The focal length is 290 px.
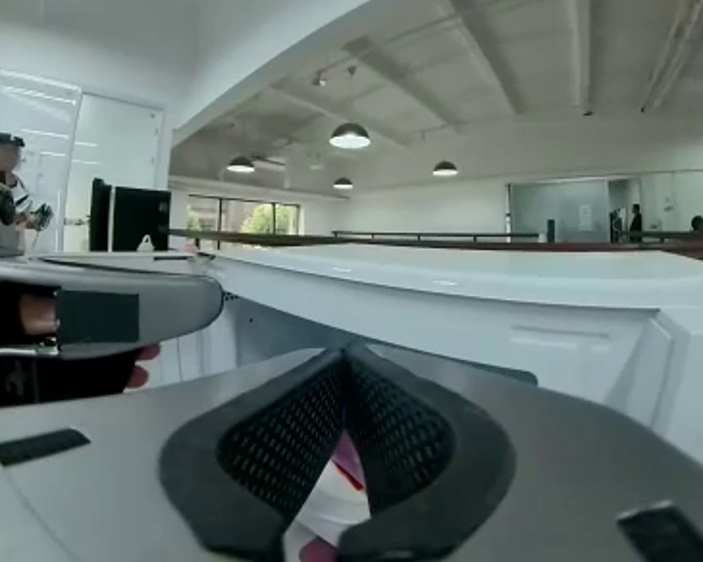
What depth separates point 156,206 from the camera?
1.51 meters

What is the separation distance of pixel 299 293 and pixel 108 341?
0.399ft

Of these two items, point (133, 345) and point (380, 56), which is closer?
point (133, 345)

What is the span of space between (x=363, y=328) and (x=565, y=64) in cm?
498.9

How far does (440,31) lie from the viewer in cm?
256.6

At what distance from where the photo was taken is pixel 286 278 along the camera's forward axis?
20.4 cm

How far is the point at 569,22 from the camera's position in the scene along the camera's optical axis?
2042 mm

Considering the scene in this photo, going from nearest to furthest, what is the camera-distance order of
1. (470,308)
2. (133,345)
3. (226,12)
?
(133,345)
(470,308)
(226,12)

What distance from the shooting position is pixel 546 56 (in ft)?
9.01

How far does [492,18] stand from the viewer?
2261mm

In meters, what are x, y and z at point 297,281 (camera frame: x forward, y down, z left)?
(0.198, 0.001, 0.036)

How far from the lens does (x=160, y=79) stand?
2382 mm

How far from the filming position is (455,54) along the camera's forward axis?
9.963ft

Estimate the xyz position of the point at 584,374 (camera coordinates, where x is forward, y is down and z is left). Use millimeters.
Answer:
(103, 43, -93)

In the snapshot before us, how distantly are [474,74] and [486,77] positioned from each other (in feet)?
0.74

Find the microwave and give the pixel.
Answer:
(663, 320)

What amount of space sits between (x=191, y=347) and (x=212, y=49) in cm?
323.6

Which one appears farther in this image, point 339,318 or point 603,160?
point 603,160
